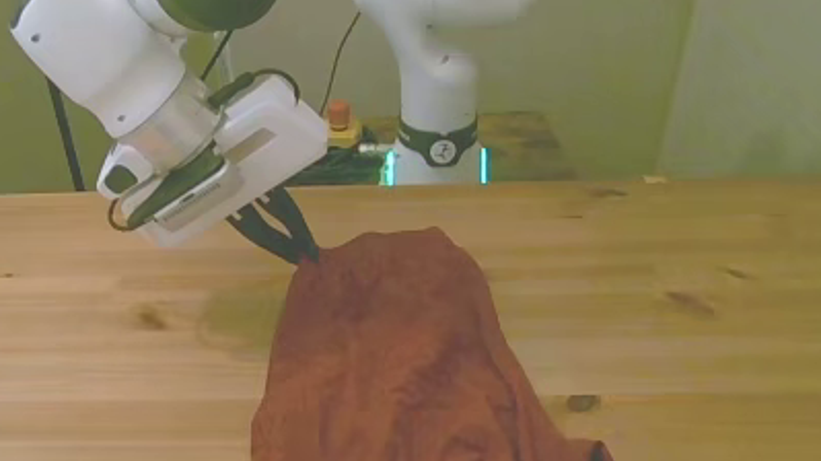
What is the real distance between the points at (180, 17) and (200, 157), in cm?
12.5
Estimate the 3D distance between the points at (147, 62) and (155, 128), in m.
0.052
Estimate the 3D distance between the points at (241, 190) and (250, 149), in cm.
4.3
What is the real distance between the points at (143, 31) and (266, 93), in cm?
10.8
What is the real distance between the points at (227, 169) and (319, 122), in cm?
9.0
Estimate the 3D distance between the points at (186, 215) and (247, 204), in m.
0.059
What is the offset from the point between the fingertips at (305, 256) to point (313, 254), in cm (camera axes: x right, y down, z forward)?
0.8, -0.2, -1.7
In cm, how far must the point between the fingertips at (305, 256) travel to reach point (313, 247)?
2.0
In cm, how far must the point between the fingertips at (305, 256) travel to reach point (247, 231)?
6.7
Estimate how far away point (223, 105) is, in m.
0.682
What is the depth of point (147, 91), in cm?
64.1
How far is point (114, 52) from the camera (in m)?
0.619
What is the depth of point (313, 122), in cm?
69.0
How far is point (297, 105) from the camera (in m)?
0.682
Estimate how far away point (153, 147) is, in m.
0.663
